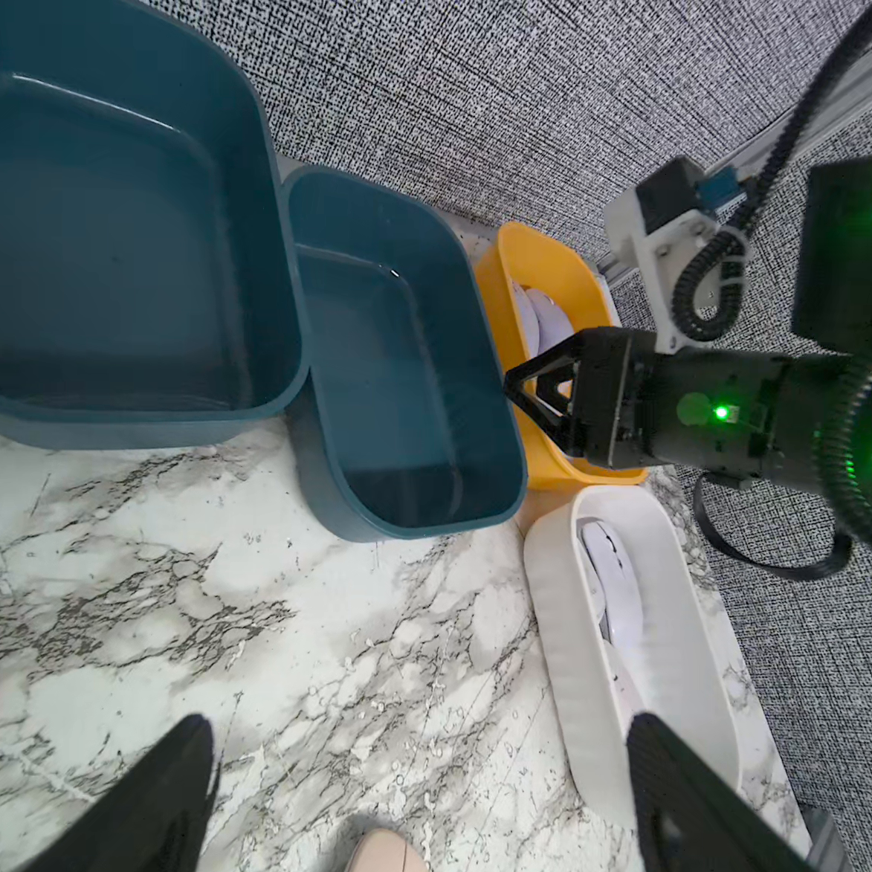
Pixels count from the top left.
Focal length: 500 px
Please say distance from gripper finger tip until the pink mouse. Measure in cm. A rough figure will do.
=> Around 22 centimeters, I'd say.
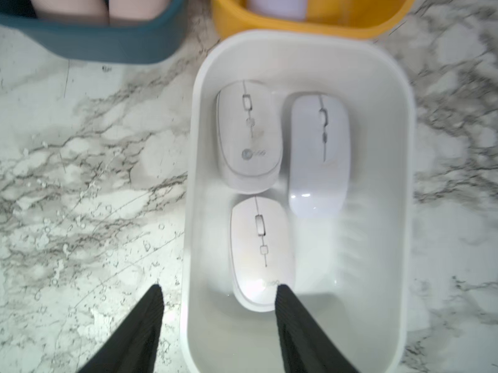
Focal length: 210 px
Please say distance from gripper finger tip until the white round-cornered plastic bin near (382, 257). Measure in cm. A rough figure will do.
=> Around 16 centimeters, I'd say.
